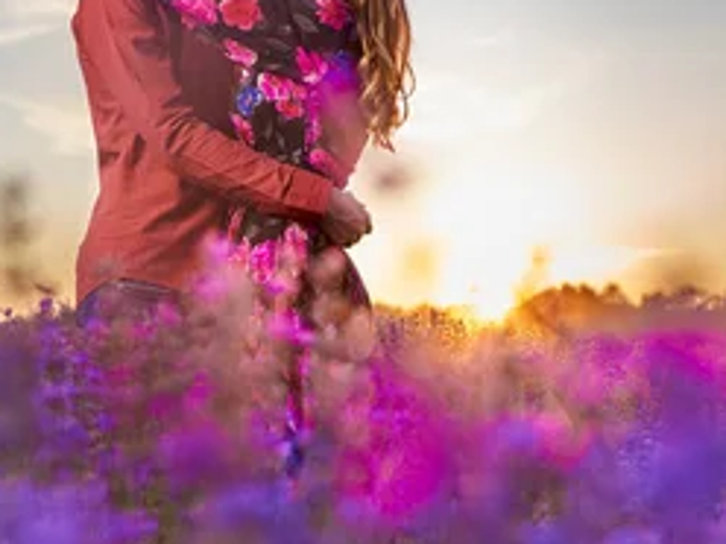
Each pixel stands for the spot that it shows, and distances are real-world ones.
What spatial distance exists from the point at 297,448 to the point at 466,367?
0.90 metres

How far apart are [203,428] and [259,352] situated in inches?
45.2

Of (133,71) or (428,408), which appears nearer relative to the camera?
(428,408)

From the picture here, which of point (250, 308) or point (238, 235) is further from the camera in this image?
point (238, 235)

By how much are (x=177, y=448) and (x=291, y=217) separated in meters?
2.01

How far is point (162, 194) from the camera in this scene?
188 inches

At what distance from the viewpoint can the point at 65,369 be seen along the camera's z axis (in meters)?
4.94

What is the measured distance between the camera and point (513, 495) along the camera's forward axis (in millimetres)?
2276

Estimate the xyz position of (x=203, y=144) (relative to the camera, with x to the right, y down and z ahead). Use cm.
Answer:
(-46, -37, 444)

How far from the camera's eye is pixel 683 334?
982cm

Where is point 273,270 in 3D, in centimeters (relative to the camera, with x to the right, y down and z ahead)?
(-28, 0, 477)

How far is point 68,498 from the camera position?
7.96 ft

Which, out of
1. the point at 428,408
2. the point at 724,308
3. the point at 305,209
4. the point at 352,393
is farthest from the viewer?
the point at 724,308

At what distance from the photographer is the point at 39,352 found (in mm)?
4737

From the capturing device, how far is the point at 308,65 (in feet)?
15.5

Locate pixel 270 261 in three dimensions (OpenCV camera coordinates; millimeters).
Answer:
(-286, -32, 4777)

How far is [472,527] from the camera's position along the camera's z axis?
7.05ft

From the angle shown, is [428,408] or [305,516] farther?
[428,408]

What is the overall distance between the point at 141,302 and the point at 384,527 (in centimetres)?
216

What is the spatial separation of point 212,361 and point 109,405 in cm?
72

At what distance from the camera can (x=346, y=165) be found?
15.9ft

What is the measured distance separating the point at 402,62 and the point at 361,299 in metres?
0.78

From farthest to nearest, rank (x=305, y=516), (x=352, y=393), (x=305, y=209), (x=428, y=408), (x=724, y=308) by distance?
(x=724, y=308)
(x=305, y=209)
(x=352, y=393)
(x=428, y=408)
(x=305, y=516)
